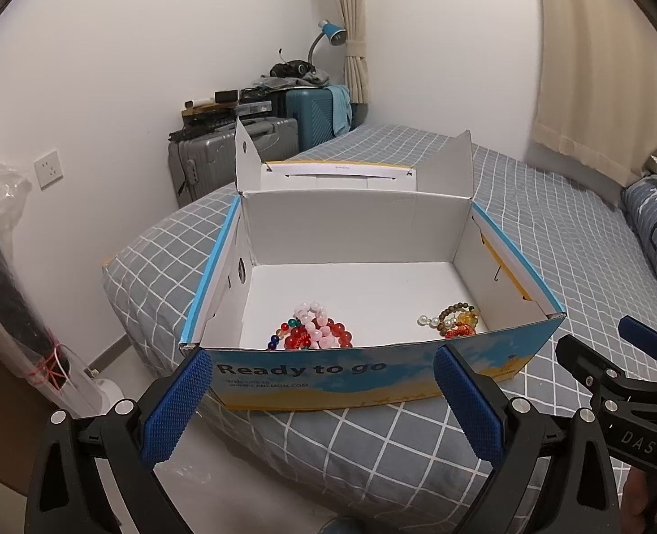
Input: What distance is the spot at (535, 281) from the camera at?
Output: Approx. 0.237 m
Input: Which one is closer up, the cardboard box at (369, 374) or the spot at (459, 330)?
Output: The cardboard box at (369, 374)
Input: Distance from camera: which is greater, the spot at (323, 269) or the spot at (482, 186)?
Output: The spot at (482, 186)
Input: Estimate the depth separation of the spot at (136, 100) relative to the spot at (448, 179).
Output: Approx. 0.167 m
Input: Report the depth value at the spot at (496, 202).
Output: Approx. 0.718 m
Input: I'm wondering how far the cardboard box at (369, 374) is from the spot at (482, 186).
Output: Approx. 0.874 m
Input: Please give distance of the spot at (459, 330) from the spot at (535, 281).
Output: Approx. 0.113 m
